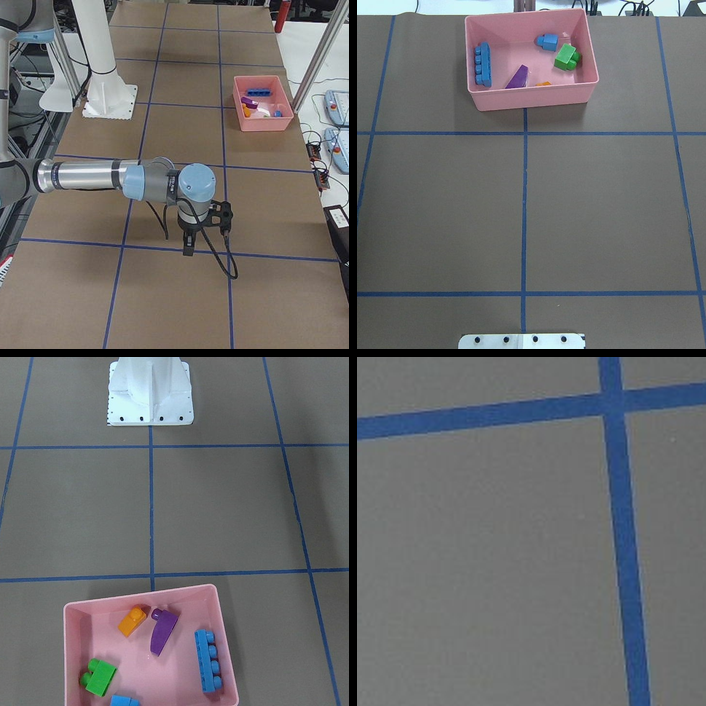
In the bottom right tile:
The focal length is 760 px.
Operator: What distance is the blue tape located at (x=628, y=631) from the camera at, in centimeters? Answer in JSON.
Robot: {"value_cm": 34.4}
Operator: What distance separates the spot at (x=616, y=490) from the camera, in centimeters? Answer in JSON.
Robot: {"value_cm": 34.9}
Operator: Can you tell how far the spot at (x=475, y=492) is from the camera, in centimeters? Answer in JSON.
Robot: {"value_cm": 34.9}
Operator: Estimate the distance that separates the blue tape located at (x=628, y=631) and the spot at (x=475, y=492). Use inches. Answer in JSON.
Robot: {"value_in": 3.7}
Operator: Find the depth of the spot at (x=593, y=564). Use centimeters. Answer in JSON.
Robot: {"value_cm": 34.6}
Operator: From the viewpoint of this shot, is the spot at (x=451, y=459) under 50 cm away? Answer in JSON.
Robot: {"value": true}
